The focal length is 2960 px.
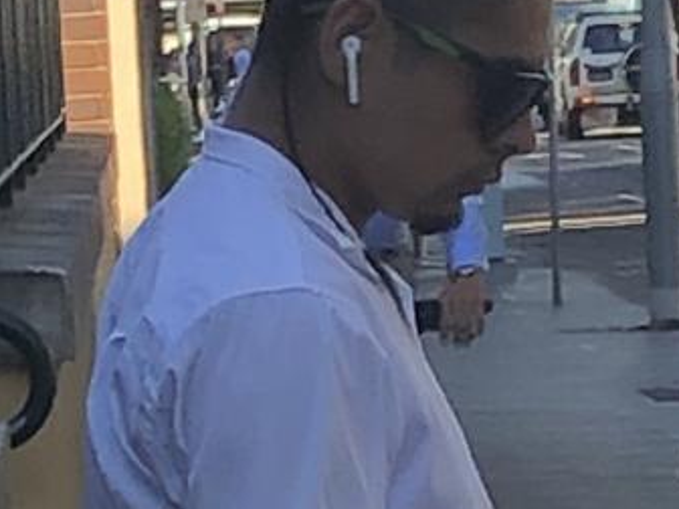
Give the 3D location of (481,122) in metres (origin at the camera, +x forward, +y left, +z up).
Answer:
(2.40, -0.12, 0.11)

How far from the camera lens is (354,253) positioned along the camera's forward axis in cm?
236

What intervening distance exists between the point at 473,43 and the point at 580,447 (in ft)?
37.4

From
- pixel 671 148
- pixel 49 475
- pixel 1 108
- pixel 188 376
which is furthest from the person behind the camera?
pixel 671 148

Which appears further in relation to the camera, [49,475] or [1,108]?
[1,108]

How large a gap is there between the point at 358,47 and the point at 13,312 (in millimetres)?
2242

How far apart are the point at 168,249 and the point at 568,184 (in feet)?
132

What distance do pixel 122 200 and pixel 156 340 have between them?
8078 mm

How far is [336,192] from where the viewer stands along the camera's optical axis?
2418 mm

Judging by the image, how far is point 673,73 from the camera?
2010 cm

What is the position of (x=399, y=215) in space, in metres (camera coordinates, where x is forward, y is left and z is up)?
(2.45, -0.05, 0.03)

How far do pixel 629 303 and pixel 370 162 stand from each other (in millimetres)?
19974

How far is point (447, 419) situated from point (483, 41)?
305 mm

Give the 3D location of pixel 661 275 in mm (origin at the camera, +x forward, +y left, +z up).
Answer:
(19471, -2118, -139)

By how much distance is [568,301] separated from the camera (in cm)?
2244

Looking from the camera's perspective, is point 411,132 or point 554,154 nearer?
point 411,132

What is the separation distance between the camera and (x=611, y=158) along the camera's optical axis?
50014mm

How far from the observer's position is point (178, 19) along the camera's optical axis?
51672mm

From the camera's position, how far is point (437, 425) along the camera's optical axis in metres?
2.34

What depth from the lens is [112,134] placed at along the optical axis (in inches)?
360

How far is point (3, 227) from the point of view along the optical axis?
217 inches

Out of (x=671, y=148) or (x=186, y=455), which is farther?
(x=671, y=148)

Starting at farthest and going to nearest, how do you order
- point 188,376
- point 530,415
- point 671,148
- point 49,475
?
point 671,148 → point 530,415 → point 49,475 → point 188,376
